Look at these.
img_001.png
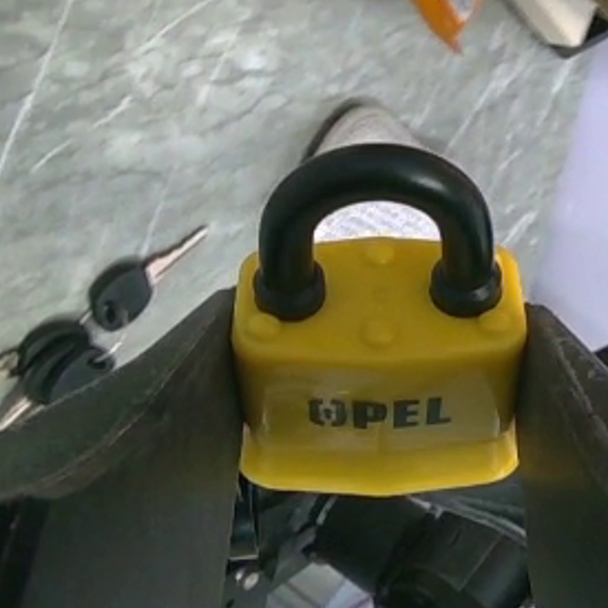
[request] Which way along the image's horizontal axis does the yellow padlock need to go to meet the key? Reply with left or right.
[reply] left
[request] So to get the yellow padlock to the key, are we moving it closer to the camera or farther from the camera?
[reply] farther
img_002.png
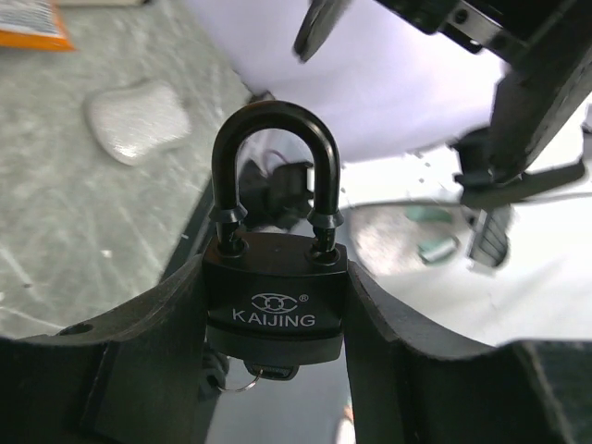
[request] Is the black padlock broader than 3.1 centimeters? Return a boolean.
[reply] true
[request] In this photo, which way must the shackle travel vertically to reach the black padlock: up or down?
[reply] down
